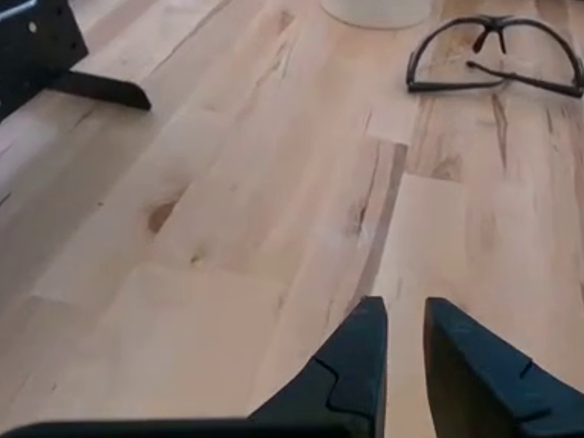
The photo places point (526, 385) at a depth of 6.3 cm.
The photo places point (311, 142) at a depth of 36.0 cm.
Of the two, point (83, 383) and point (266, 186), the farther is point (266, 186).
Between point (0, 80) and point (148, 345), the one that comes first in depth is point (148, 345).
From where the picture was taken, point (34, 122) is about 38.6 cm away.
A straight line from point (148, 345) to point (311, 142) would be 18.0 cm long.
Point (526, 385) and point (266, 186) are 27.4 cm apart.
